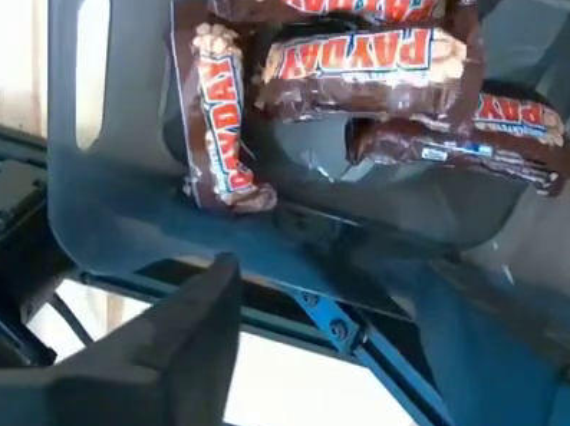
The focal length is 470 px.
The forward offset of the brown candy @ (243, 195) from the gripper's fingertips along the gripper's axis is 8.8 centimetres.
With respect to the fingers, the brown candy @ (243, 195) is located on the left.
